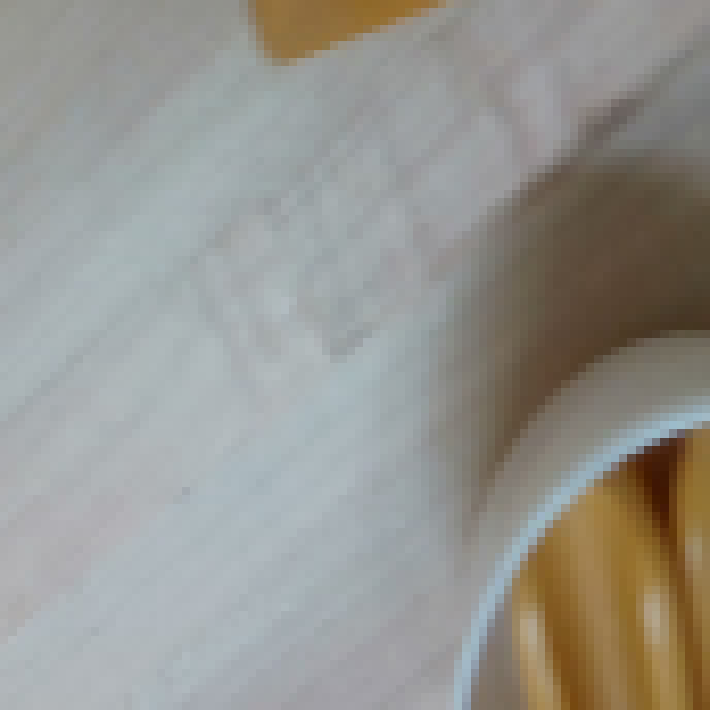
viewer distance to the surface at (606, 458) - 19.7cm
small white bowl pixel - (672, 582)
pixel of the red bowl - No red bowl in view
